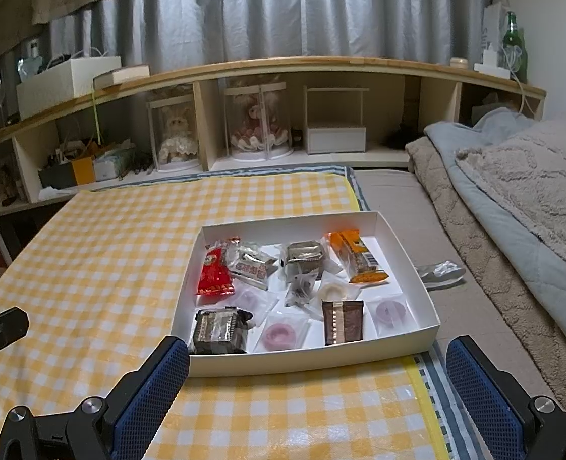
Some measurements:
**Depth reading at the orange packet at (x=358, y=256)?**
442 mm.

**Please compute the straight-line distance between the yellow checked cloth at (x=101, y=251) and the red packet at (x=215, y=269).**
274 mm.

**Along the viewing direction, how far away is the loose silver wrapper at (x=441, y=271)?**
447 mm.

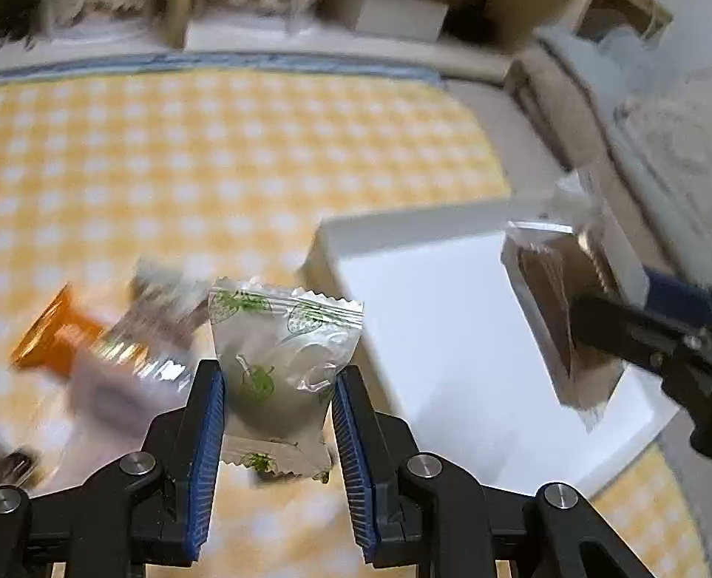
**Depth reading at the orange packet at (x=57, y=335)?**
258 mm.

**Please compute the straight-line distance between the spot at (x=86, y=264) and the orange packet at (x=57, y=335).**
68 mm.

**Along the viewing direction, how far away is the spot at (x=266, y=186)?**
411 mm.

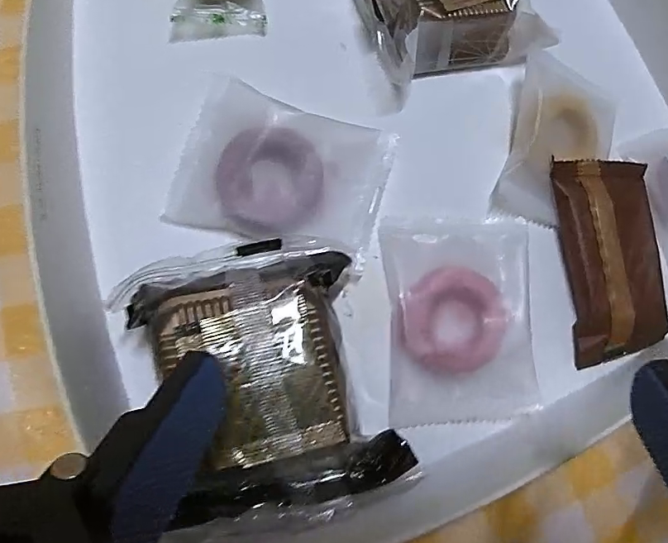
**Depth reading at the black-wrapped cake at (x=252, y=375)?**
153 mm.

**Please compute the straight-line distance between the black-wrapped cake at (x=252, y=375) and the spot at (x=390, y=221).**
81 mm.

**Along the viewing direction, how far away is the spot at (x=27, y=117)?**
140 mm.

